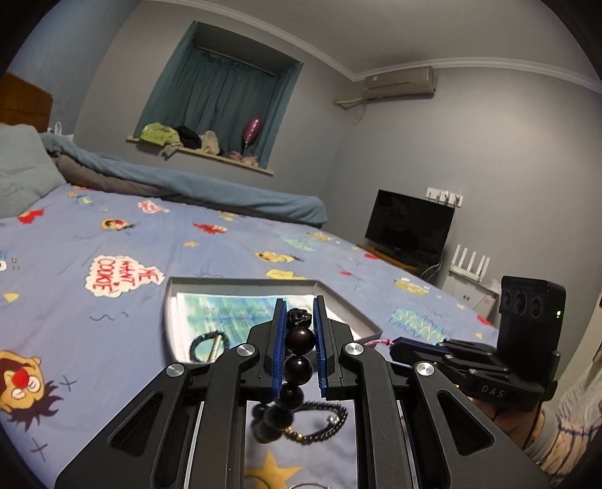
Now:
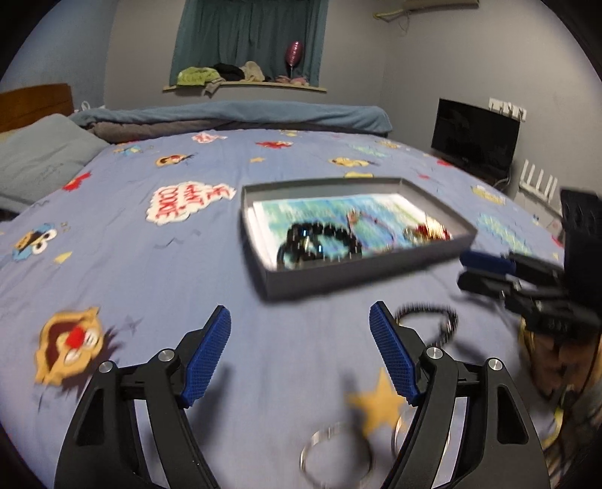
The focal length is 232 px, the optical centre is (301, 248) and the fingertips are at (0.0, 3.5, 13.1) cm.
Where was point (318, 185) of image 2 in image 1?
[237, 284]
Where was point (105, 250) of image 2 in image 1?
[48, 304]
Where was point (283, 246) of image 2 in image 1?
[196, 340]
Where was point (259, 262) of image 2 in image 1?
[172, 353]
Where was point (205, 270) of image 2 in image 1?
[129, 351]
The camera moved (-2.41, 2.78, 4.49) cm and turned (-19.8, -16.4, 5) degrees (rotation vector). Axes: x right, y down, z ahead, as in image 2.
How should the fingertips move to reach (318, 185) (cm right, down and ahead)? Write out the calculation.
Same point in image 1: (237, 284)
Lens distortion: too large to triangulate
Depth ~ 35.6 cm
Right of the camera ~ 2.8 cm
Down from the camera ~ -10.0 cm
Offset = (right, down, depth) - fingertips = (2.8, -10.0, 35.6) - (0.0, 3.5, 13.1) = (2.8, -13.5, 22.5) cm
If I closed now, would that point be between the fingertips? no
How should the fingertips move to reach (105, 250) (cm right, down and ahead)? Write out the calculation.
Same point in image 1: (48, 304)
Lens distortion: too large to triangulate
Depth ~ 21.3 cm
Right of the camera ~ -24.3 cm
Down from the camera ~ 0.2 cm
Offset = (right, down, depth) - fingertips = (-24.3, 0.2, 21.3) - (0.0, 3.5, 13.1) = (-24.3, -3.3, 8.2) cm
If I closed now, would that point be between the fingertips? no
